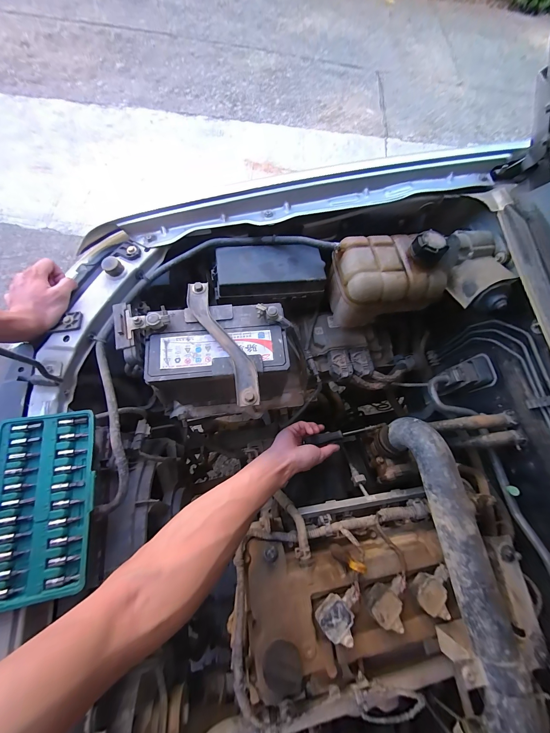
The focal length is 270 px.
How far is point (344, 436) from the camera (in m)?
0.568
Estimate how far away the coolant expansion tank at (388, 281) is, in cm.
52.5
